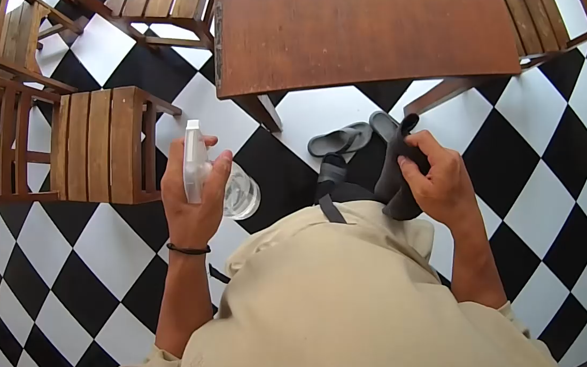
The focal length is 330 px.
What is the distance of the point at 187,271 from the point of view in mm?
350

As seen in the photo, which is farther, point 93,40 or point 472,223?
point 93,40

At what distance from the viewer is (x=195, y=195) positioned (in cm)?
34.6

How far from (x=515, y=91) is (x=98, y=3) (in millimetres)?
1912

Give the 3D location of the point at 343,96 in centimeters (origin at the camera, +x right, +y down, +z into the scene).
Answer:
(22.1, -38.2, 140.1)

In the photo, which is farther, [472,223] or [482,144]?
[482,144]

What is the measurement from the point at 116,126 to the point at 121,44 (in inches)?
30.85

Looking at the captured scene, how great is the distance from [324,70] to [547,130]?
1.525m

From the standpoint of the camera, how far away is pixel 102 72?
148.8 centimetres

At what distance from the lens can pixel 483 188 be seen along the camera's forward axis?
1455 millimetres

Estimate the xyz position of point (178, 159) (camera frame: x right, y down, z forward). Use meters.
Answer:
(-0.126, -0.024, 0.344)

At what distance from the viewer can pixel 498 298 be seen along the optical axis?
1.142 feet

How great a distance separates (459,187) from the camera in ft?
1.137

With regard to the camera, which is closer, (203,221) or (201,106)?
(203,221)

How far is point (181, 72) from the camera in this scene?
150.9 centimetres

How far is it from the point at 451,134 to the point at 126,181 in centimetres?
138.5

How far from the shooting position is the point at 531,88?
1.324m

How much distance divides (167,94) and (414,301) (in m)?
1.522

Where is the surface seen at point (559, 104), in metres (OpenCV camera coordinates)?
(1.467, -0.383, 1.339)

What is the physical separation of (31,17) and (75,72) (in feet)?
1.639

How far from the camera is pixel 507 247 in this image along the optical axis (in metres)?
1.431
